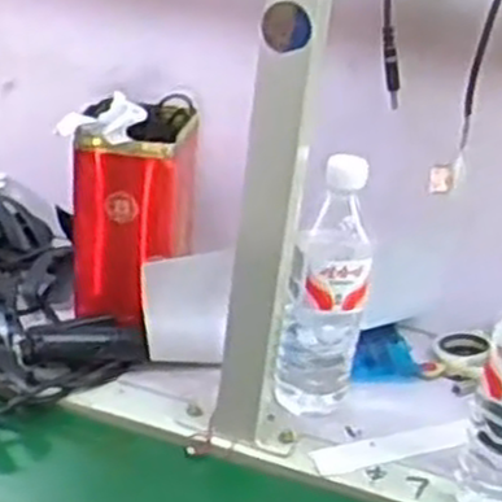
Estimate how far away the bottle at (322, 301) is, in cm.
85.8
